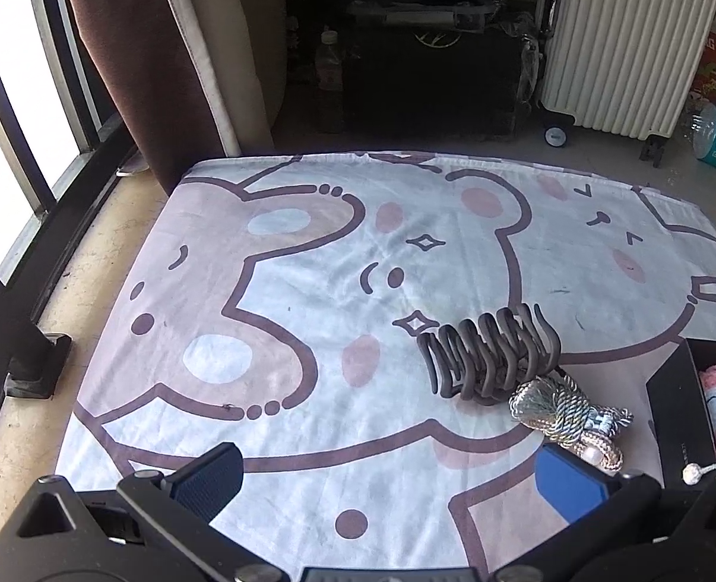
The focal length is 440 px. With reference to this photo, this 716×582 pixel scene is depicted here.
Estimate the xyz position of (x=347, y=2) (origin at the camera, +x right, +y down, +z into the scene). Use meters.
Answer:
(-0.031, -0.595, 0.768)

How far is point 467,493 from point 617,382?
0.536 feet

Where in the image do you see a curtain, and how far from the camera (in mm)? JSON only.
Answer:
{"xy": [111, 29], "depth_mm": 336}

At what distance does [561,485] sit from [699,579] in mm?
65

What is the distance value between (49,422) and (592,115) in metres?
1.093

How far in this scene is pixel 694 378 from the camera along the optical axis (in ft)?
0.798

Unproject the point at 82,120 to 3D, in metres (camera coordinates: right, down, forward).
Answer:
(-0.366, -0.237, 0.475)

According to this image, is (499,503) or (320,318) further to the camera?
(320,318)

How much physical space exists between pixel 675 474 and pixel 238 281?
1.332 feet

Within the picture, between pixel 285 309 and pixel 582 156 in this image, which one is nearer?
pixel 285 309

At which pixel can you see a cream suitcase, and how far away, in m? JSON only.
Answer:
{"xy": [625, 38], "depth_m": 0.675}

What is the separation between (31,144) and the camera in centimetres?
40.3

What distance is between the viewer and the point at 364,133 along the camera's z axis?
84.4 centimetres

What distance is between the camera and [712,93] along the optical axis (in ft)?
2.998

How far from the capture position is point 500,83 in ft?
2.514

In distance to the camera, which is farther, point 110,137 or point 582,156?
point 582,156

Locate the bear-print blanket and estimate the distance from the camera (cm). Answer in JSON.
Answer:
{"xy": [331, 279], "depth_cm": 39.9}

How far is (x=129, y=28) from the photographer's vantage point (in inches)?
13.51

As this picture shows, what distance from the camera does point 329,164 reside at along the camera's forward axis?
1.683 ft

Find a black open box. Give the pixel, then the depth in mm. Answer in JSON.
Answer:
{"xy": [669, 421], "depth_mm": 266}

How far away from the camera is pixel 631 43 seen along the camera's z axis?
0.677 metres
